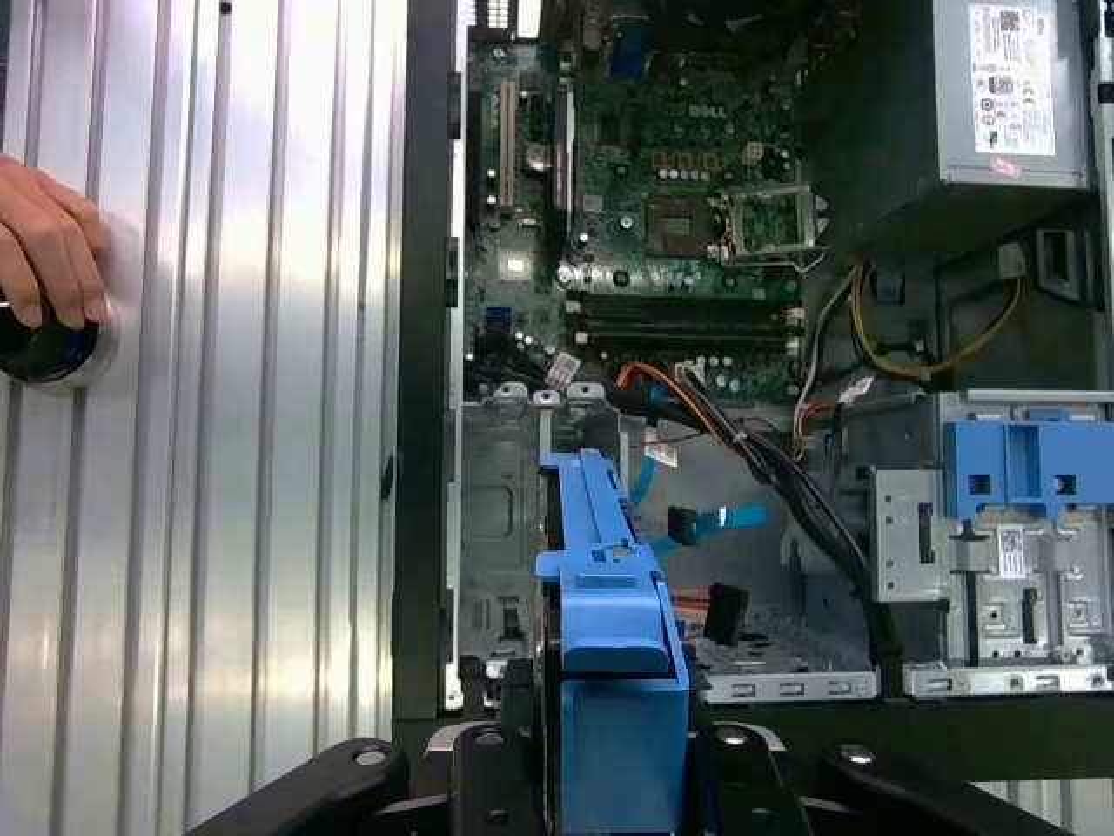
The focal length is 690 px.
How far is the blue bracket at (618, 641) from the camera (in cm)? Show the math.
Actual span ~ 2.0 cm
Edges: (561, 647), (677, 636)
Span in pixels = sqrt((677 - 561)**2 + (647 - 636)**2) = 117 px
Distance = focal length * actual span / span in pixels = 690 * 2.0 / 117 = 11.8 cm
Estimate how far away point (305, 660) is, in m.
0.45
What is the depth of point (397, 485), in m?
0.29
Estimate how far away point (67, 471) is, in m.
0.44
